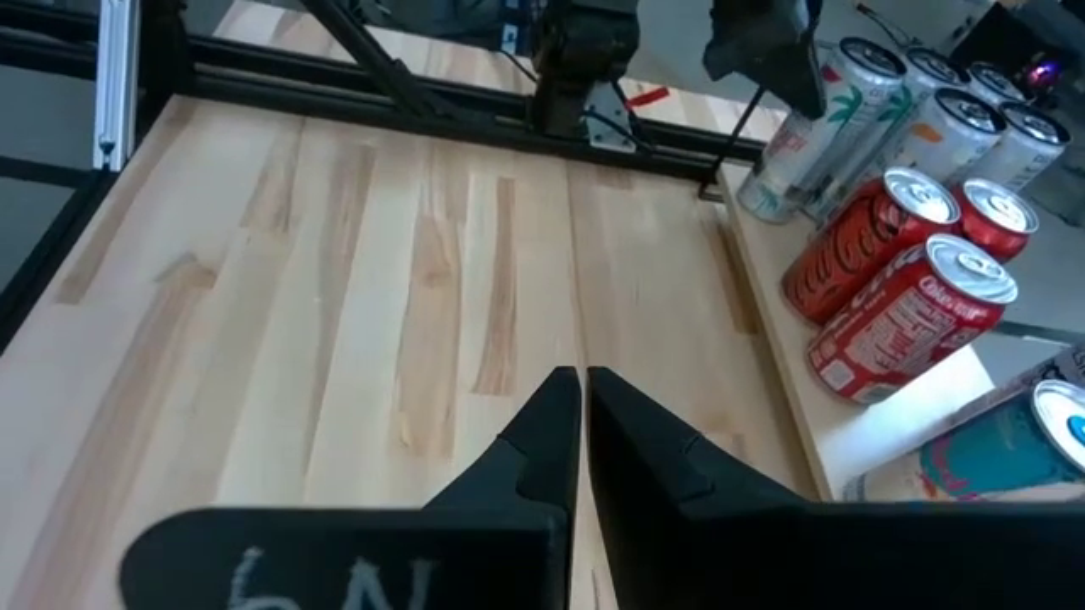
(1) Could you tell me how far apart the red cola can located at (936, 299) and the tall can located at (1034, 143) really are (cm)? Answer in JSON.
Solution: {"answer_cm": 18.6}
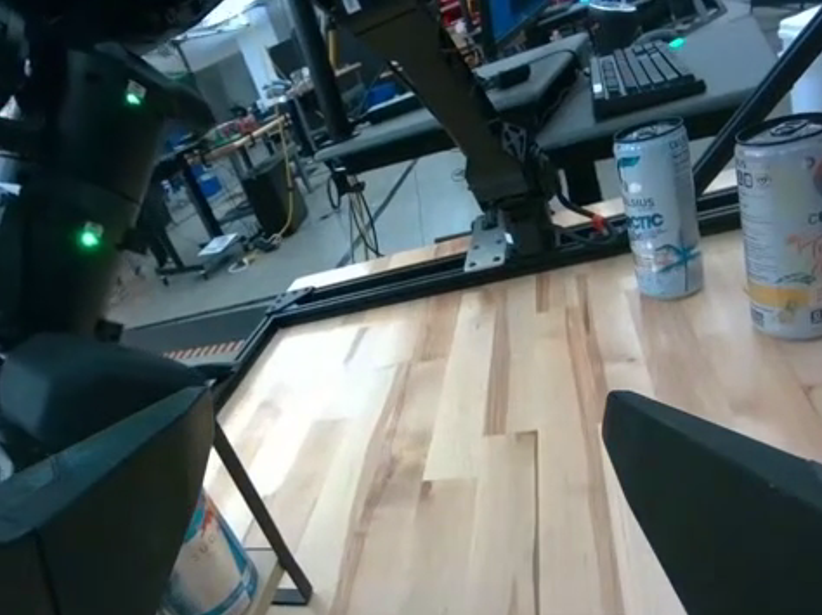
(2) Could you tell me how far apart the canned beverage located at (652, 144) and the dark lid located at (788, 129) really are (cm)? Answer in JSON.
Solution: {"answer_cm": 9.8}
